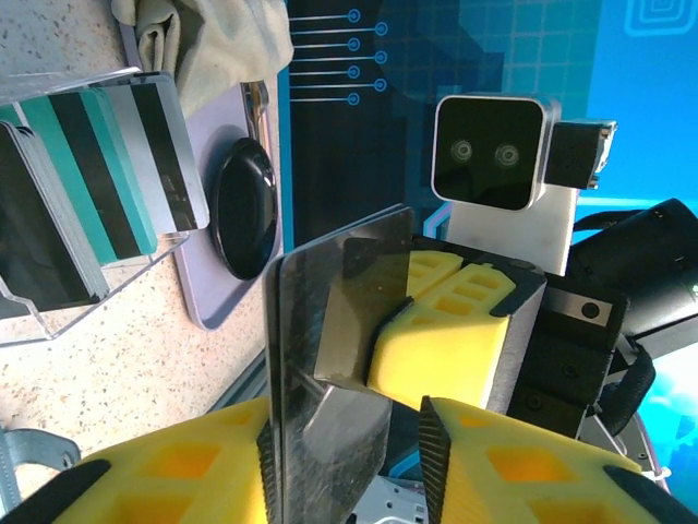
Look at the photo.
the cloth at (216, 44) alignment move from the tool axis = Left by 4 in / up by 3 in
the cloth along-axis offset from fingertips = 12 in
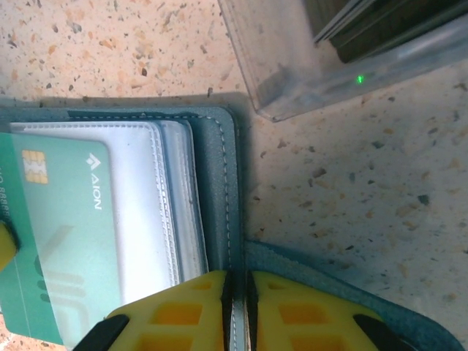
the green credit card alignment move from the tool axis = Left by 3 in / down by 0 in
